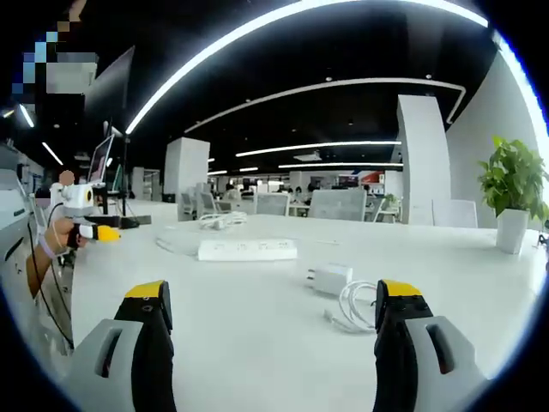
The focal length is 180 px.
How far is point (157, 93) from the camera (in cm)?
213.2
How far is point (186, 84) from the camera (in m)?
2.42
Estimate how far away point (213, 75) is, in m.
2.27
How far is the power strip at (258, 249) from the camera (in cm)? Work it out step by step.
Physical span ≈ 21.5 cm
Edge pixels: (197, 251), (297, 249)
Span in the image = √((297 − 197)² + (251 − 249)²) = 100 px
Depth = focal length × physical span ÷ span in the image = 180 × 21.5 ÷ 100 = 38.7 cm
